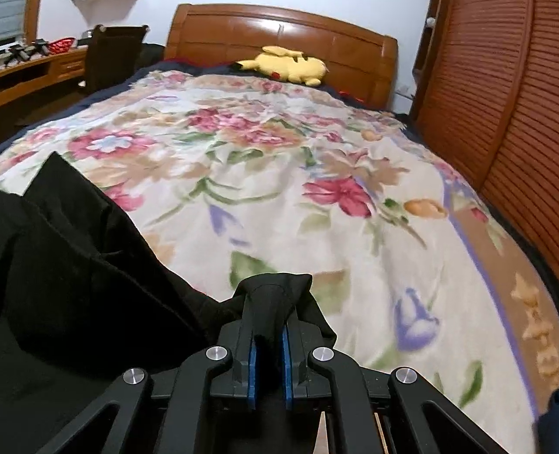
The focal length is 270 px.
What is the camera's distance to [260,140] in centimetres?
46.3

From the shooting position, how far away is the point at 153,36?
1.374 metres

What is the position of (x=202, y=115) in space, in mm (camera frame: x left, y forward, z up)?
(181, 590, 270)

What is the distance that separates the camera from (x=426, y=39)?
1.222 metres

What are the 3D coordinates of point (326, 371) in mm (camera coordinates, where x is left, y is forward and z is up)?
(-14, 70, -42)

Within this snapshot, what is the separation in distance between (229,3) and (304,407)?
1.893 meters

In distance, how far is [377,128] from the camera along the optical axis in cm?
78.2

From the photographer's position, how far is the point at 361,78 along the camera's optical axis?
138.5cm

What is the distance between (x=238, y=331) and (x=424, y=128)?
1.411 meters

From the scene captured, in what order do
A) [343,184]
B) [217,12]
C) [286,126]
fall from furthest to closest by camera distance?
1. [217,12]
2. [286,126]
3. [343,184]

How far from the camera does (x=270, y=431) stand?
0.083m

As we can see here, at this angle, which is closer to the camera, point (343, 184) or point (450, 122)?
point (343, 184)

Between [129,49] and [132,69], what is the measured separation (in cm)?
13.6

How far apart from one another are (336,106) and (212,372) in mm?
1153

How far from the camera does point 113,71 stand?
966 mm

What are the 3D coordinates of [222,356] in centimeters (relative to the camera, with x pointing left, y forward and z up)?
(1.7, 7.3, -3.9)

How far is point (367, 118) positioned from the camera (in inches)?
36.15

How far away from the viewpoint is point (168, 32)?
4.472 feet

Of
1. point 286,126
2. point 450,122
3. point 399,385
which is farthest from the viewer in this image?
point 450,122

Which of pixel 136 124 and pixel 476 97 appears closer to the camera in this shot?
pixel 136 124

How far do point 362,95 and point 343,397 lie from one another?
166.7 cm

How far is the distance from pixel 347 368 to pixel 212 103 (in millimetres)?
816
